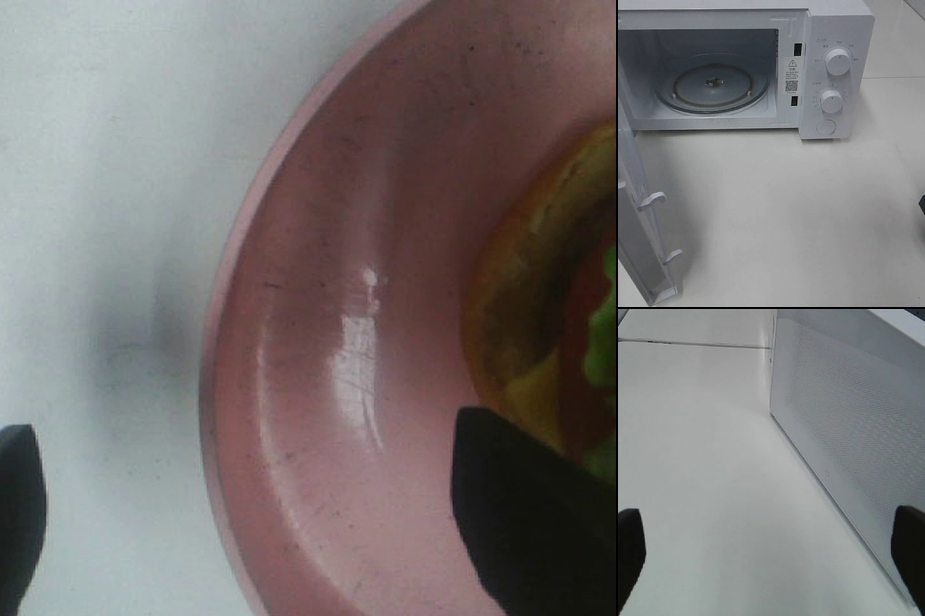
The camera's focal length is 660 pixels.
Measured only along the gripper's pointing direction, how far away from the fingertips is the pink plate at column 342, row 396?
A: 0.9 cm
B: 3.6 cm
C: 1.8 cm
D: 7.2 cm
B
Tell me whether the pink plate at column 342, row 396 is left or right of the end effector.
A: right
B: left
A
